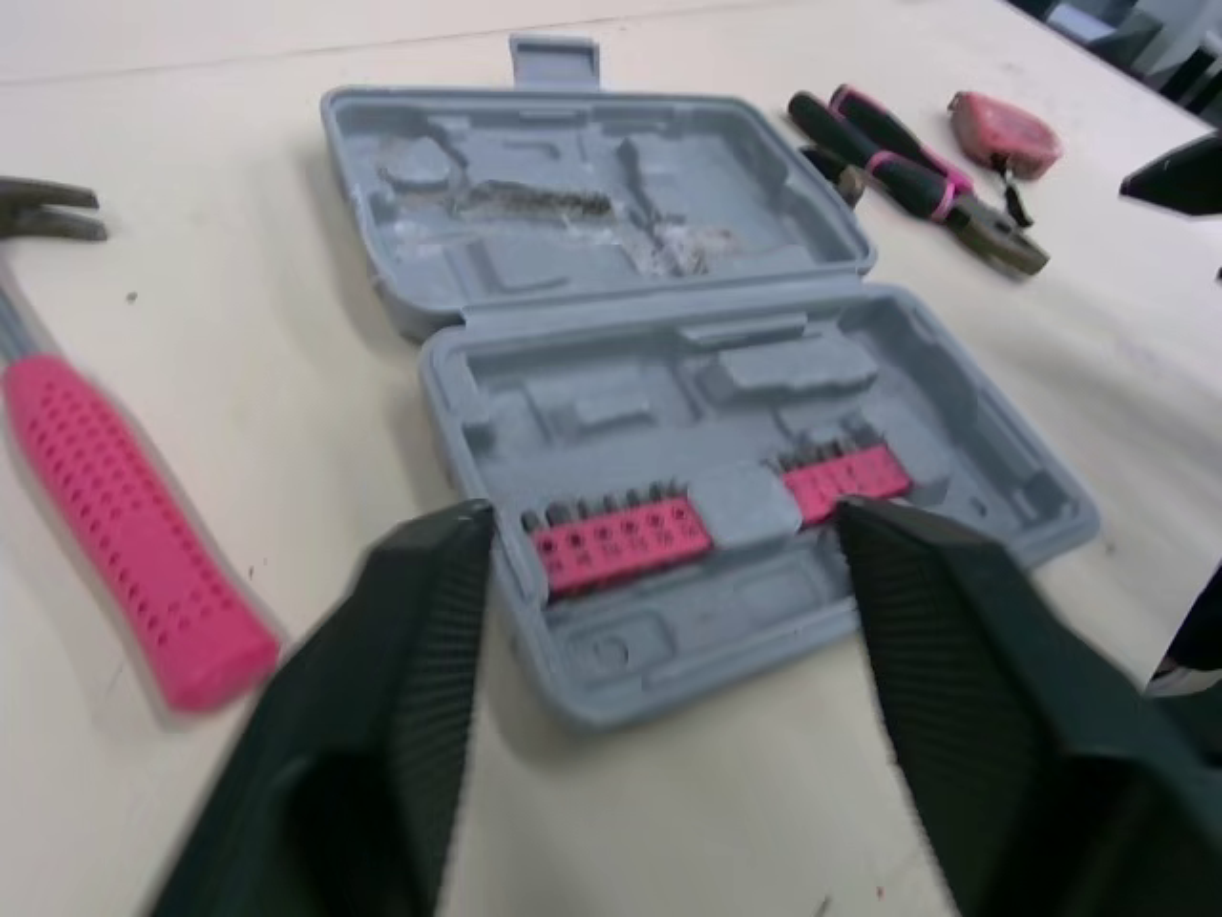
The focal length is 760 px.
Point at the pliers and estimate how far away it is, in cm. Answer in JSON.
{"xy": [854, 128], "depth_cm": 40.3}
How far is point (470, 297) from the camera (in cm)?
25.5
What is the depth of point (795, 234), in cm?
32.2
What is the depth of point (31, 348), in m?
0.209
